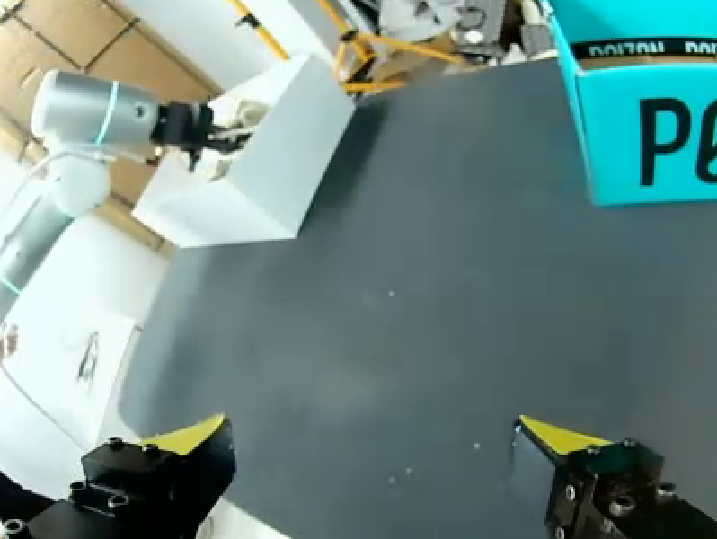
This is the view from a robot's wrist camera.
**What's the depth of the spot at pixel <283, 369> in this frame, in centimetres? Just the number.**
44

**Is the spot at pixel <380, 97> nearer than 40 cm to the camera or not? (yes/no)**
No

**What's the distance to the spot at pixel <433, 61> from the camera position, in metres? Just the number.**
1.93

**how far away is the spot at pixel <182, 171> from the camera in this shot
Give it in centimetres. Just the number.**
75

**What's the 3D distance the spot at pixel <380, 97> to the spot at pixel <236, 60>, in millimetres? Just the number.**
1600

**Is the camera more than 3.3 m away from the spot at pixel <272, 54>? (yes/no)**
No

